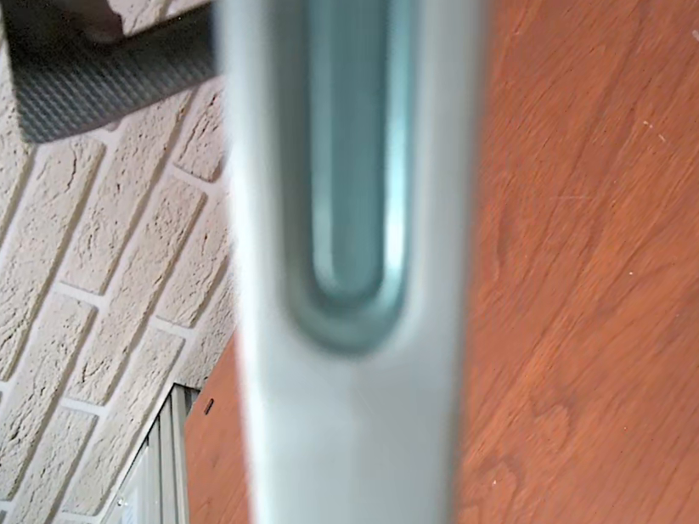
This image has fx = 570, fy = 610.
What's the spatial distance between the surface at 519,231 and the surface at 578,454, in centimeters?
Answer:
Best guess: 11.0 centimeters.
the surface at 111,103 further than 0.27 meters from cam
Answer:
No.
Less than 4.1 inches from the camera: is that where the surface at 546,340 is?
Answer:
No.
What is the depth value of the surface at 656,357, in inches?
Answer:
Roughly 7.3 inches.
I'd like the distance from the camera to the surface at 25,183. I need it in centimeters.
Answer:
I'd estimate 53.7 centimeters.
